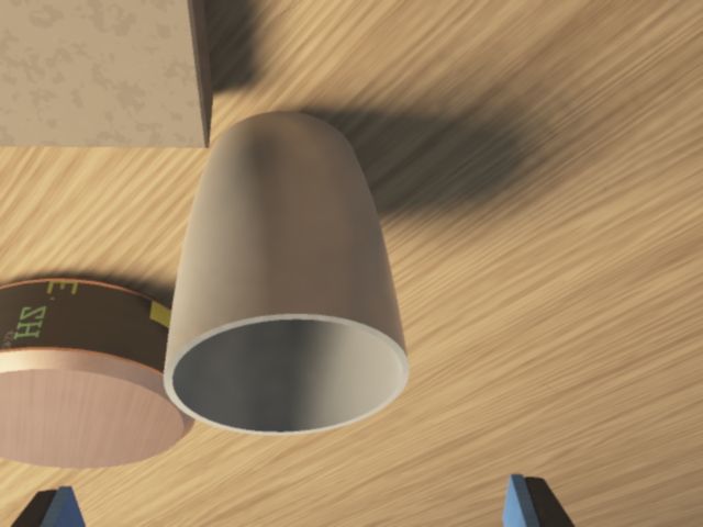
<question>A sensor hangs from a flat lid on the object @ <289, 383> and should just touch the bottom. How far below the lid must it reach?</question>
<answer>6cm</answer>
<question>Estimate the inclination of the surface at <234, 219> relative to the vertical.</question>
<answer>2 deg</answer>
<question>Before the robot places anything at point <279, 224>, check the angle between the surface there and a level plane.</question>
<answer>88 deg</answer>
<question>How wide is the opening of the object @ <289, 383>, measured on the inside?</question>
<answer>5cm</answer>
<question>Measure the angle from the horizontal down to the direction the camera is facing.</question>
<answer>39 deg</answer>
